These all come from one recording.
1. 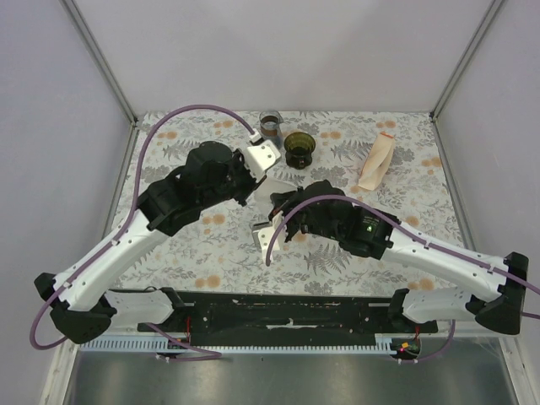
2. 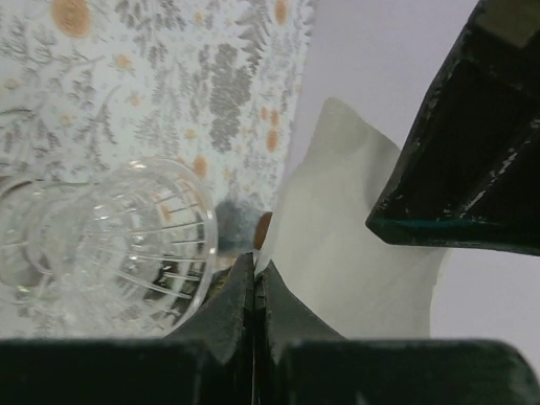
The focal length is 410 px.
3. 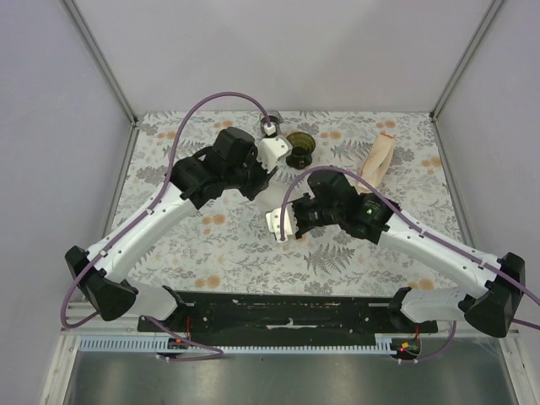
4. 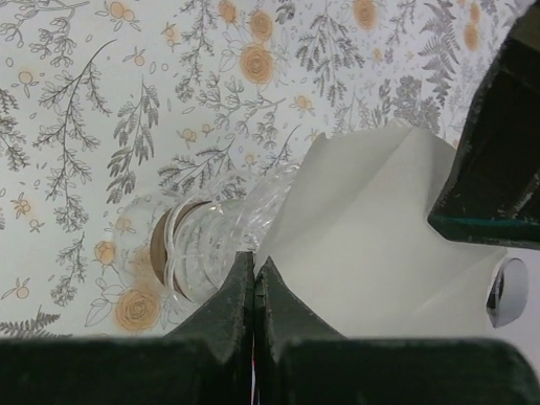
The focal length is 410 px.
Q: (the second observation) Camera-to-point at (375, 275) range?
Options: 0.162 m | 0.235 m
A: 0.162 m
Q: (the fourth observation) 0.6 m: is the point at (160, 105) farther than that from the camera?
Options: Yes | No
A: No
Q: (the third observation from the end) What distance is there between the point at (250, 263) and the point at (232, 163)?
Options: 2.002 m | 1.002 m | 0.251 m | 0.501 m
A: 0.501 m
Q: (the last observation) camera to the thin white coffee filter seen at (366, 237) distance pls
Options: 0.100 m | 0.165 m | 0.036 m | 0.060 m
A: 0.165 m
